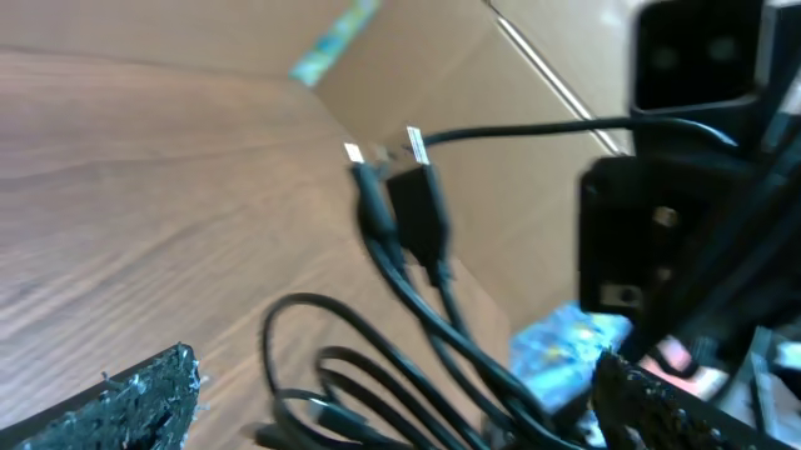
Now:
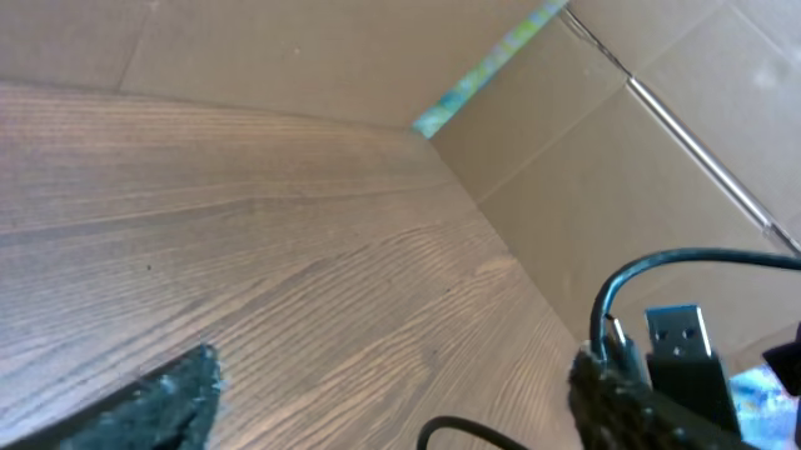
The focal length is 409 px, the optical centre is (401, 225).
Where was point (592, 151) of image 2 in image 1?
[471, 92]
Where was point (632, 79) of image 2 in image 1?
[501, 18]
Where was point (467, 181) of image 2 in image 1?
[354, 130]
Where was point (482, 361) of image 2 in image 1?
[380, 305]
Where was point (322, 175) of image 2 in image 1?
[184, 132]
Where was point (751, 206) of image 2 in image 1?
[604, 136]
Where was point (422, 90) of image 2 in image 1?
[294, 33]
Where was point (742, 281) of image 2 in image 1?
hidden
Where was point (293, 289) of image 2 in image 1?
[159, 259]
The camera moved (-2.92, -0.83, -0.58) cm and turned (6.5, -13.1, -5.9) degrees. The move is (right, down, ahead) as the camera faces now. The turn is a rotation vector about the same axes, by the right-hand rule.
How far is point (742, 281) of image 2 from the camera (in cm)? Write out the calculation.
In image 1: hidden, so can't triangulate
Depth by eye ≈ 77.7 cm
